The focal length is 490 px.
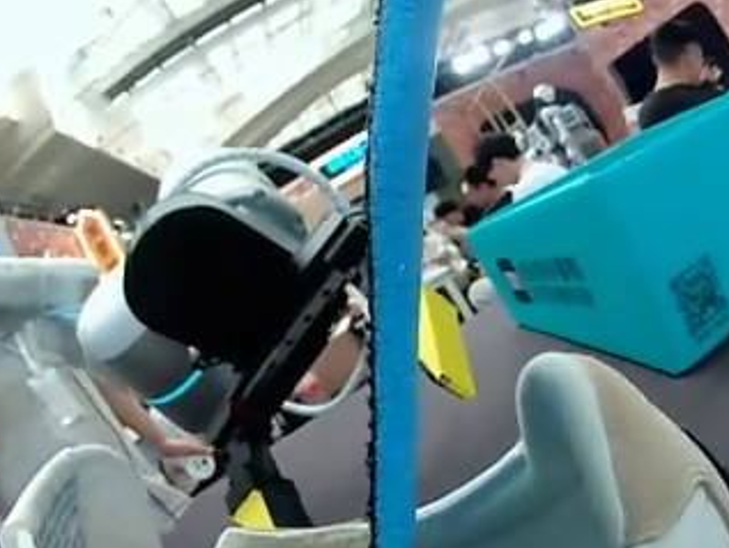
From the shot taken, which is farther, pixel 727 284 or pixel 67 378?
pixel 67 378

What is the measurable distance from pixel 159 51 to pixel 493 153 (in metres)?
5.170

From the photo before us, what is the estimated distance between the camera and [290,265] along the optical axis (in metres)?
0.232

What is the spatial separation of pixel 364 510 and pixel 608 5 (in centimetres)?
627.4

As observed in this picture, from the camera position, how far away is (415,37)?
0.066m

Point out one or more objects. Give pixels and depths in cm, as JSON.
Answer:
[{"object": "insole", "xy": [403, 162], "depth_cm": 6.6}]

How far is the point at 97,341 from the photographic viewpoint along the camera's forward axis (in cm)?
33.6

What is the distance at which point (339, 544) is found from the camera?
12.5 centimetres

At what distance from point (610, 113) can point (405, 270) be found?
22.698ft

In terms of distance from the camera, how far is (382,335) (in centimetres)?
6.6

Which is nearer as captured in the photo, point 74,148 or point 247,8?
point 74,148

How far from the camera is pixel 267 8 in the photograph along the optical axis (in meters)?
6.084

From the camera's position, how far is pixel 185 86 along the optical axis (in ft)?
20.487

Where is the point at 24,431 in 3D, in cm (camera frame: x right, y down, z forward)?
(-66.3, 25.5, 72.8)

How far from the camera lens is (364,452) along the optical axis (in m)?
0.510

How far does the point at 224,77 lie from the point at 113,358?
703.5 centimetres

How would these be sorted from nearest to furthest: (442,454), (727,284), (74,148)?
(727,284) → (442,454) → (74,148)

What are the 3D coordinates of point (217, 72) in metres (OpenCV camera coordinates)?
(-2.100, -2.972, 6.353)
